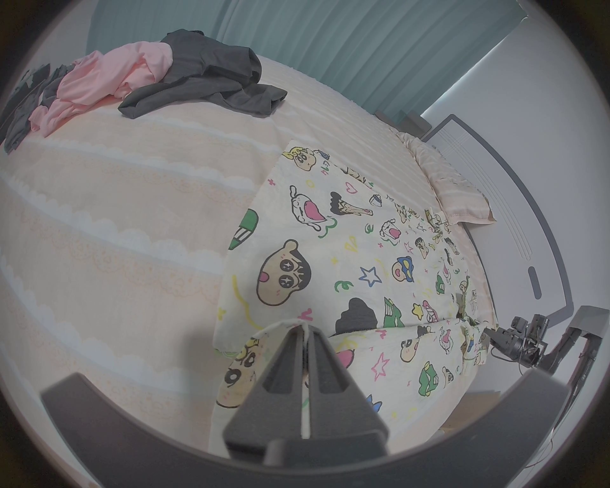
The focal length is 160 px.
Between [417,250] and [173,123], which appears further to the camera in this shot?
[417,250]

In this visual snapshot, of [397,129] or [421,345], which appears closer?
[421,345]

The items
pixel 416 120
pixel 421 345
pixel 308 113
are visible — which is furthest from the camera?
pixel 416 120

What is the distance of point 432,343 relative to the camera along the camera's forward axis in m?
0.16

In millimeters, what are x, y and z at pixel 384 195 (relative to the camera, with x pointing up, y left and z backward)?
(87, -145, -272)

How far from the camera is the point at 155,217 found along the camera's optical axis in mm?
95

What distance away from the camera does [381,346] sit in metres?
0.12

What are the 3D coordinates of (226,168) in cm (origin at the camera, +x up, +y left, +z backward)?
(7.4, 7.5, -14.3)

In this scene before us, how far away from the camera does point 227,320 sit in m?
0.09

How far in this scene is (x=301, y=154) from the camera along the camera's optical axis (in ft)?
0.67

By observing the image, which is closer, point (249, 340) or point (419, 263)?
point (249, 340)

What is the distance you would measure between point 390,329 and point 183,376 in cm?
16.4

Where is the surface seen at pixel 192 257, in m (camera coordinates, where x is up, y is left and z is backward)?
(-0.009, 0.076, -0.098)

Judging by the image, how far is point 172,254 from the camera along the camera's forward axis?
9.2 centimetres

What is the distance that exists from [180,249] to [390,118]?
185.9cm

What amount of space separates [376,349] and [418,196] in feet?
1.55

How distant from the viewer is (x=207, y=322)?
3.39 inches

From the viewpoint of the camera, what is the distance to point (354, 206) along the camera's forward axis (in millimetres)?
214

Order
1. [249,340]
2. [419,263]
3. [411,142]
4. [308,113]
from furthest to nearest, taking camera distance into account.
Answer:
[411,142]
[308,113]
[419,263]
[249,340]

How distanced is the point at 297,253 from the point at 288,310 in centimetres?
4.6

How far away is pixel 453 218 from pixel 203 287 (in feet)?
2.78

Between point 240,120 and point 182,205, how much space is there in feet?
0.54

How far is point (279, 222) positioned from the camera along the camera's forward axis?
0.448ft
